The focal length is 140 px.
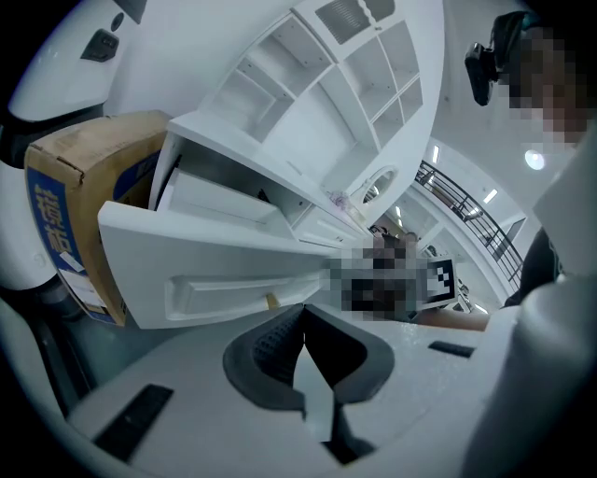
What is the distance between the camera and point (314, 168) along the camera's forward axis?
3.338ft

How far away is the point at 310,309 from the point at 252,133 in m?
0.83

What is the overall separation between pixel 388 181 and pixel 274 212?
1918mm

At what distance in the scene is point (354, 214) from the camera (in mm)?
1537

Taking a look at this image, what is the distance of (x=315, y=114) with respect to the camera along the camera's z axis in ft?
2.31

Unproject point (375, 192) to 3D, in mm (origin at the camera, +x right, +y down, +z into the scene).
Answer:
(1081, -633, 1831)

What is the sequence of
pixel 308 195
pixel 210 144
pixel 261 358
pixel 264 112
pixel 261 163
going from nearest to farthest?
pixel 261 358, pixel 210 144, pixel 261 163, pixel 308 195, pixel 264 112

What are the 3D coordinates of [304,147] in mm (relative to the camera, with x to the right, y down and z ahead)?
(31, -602, 849)

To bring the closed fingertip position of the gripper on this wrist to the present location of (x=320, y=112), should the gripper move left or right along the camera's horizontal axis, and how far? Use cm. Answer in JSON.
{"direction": "right", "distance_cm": 12.0}

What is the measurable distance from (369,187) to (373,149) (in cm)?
65.3

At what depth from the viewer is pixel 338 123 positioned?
2.658 ft

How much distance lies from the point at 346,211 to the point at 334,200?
11.9cm

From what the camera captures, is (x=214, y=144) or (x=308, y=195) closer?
(x=214, y=144)

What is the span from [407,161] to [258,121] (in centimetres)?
196.9

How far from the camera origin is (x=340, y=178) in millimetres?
1039

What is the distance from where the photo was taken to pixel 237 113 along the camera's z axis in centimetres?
53.5

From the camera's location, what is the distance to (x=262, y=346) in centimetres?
6.3

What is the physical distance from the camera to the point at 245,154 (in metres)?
0.25

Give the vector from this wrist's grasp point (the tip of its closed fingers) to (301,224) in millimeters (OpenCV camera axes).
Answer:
(-2, -95, 356)

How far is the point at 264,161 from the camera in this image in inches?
12.72

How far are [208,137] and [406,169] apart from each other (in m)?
2.39

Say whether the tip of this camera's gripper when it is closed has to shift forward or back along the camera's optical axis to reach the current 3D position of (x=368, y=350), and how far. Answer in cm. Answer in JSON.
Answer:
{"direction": "back", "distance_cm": 6.0}

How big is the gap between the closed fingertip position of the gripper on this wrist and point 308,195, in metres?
0.32

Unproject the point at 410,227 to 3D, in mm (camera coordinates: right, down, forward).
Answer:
(3714, -322, 4008)

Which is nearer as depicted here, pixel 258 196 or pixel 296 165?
pixel 258 196

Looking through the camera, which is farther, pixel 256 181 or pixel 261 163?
pixel 256 181

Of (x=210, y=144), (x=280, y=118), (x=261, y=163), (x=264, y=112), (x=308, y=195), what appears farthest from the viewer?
(x=264, y=112)
